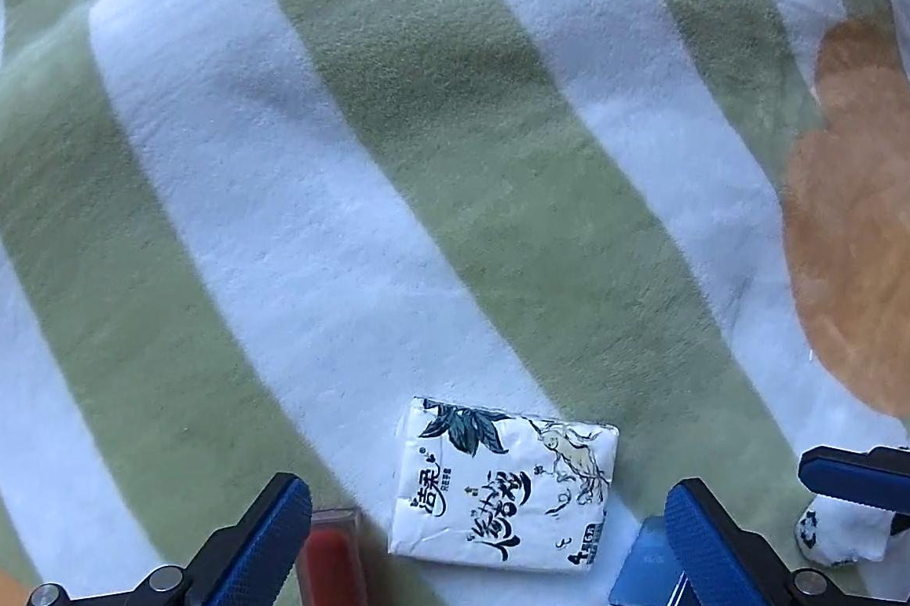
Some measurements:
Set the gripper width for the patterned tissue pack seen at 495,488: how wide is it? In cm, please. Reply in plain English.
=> Somewhere near 6.3 centimeters.
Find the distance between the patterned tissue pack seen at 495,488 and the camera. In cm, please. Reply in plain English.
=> Approximately 13.7 centimeters.
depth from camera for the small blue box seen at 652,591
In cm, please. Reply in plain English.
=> Maybe 13.4 centimeters.
